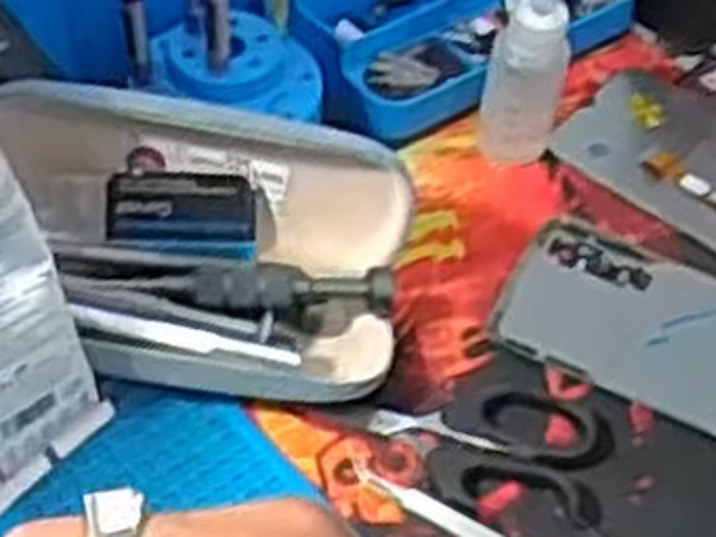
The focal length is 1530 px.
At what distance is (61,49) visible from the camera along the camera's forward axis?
24.54 inches

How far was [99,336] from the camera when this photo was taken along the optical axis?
1.693 ft

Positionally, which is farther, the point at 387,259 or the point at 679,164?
the point at 679,164

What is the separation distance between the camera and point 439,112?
635 millimetres

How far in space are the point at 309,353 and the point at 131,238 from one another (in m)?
0.08

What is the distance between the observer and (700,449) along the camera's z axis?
1.798 feet

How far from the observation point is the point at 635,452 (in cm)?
54.3

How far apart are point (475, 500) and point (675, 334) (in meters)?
0.11

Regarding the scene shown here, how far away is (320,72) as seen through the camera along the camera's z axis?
2.034 ft

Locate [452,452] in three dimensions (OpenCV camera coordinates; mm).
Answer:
(33, 65, 539)

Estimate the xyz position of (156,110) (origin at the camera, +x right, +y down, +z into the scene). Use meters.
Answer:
(-0.069, -0.055, 0.526)

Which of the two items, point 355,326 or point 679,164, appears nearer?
point 355,326

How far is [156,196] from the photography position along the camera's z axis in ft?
1.84

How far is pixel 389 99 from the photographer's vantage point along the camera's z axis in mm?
629

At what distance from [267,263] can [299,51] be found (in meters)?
0.09

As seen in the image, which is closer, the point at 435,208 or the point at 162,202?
the point at 162,202

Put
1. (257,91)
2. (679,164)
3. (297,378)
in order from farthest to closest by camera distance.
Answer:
(679,164)
(257,91)
(297,378)

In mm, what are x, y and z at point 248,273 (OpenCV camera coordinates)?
(-39, 2, 544)

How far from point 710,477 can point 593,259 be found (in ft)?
0.34

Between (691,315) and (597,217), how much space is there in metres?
0.06

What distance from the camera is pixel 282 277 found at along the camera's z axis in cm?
54.6

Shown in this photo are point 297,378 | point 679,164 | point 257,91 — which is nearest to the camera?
point 297,378

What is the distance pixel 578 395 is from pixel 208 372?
13.8 cm
